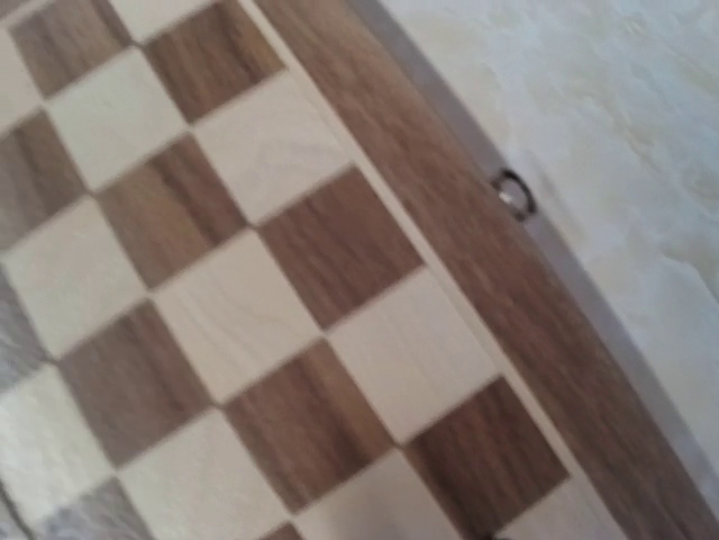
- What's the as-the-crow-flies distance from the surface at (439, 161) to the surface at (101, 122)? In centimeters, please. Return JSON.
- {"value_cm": 8.8}
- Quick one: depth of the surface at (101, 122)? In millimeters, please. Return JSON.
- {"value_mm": 139}
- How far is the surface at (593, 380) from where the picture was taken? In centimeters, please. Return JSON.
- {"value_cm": 13.2}
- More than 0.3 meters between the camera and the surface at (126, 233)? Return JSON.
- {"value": false}
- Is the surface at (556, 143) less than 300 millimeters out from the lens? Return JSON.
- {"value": true}
